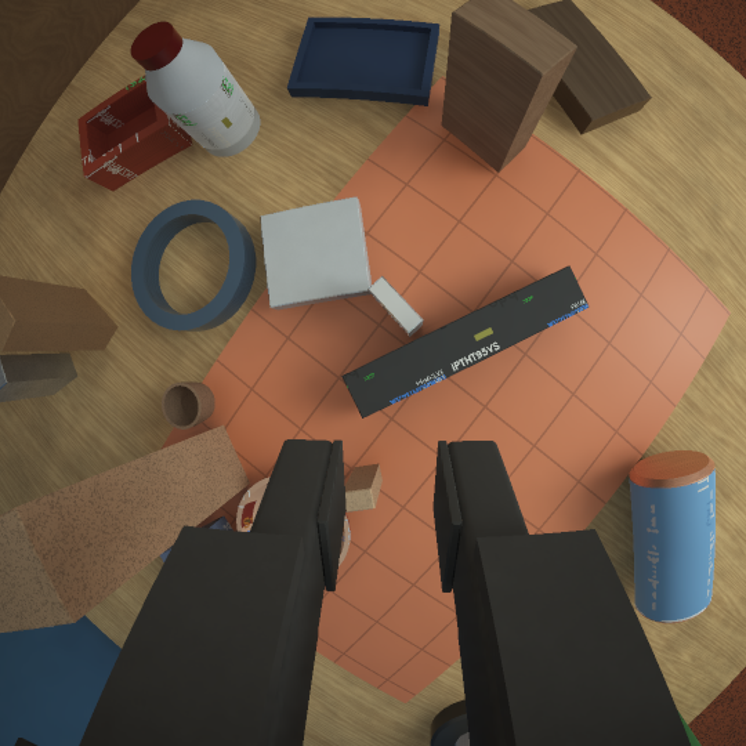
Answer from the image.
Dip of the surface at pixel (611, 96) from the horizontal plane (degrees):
0
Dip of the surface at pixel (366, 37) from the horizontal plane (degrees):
0
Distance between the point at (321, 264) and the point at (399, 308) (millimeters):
77
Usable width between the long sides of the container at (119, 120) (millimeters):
48
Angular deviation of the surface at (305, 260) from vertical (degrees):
90
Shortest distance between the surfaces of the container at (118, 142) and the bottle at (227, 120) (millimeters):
9
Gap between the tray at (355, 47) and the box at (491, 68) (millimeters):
19
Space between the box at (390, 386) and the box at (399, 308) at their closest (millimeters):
4
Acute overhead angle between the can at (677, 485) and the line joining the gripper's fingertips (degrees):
77
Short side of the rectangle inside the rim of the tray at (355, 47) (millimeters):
66
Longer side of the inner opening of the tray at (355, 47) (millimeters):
98
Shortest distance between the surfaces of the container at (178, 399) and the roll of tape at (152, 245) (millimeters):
38
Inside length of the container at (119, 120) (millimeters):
69
